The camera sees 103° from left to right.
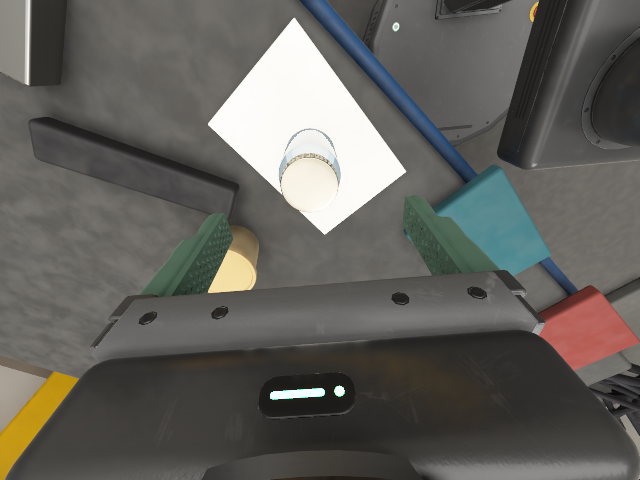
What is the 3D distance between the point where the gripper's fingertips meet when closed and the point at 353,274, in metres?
0.396

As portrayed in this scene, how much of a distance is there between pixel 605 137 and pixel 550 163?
0.065m

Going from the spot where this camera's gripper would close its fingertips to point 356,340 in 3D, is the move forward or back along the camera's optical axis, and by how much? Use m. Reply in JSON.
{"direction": "back", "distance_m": 0.100}

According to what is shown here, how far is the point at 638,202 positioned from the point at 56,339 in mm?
2463

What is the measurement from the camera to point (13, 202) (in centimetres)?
43.7

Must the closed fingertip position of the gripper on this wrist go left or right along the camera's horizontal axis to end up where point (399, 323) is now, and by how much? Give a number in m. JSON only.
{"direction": "right", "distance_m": 0.023}

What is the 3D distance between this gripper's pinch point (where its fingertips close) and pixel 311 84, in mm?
274

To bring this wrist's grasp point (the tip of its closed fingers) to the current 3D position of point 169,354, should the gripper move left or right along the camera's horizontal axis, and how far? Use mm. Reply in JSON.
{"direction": "left", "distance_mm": 35}

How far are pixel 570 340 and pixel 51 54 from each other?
3.655 ft

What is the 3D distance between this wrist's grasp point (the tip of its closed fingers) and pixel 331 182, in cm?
13.0

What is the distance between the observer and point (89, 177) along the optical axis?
0.417 m

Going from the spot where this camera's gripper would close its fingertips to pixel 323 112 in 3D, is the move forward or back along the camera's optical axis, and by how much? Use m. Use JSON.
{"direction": "forward", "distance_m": 0.208}

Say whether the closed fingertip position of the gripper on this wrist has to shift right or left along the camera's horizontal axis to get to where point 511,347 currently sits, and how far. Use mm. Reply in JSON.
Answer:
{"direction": "right", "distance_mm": 44}

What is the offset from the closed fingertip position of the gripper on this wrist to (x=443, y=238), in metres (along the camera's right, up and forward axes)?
(0.058, -0.013, -0.048)

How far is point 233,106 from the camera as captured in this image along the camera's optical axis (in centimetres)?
36.4

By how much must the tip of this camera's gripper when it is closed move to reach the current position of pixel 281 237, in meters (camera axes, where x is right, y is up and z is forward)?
(-0.070, -0.009, 0.325)

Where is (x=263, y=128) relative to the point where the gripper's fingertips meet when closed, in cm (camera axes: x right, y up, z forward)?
(-8.1, 15.2, 21.7)

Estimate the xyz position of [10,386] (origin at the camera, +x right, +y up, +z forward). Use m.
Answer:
(-2.004, -0.949, 1.663)

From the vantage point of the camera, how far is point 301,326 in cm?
6.6

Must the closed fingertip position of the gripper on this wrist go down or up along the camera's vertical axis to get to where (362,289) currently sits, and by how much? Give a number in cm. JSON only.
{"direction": "down", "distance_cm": 2.8}
